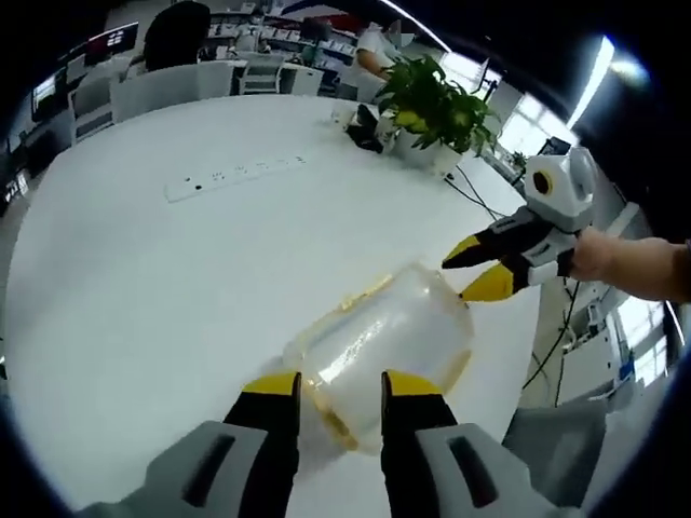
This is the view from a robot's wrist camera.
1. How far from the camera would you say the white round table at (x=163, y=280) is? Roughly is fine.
20 cm.
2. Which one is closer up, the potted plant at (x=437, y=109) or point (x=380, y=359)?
Point (x=380, y=359).
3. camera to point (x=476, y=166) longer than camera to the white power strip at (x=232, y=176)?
Yes.
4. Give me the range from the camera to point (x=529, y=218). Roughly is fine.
18 cm.
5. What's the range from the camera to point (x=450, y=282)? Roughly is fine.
34 cm.
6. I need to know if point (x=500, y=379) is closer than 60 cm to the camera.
Yes.
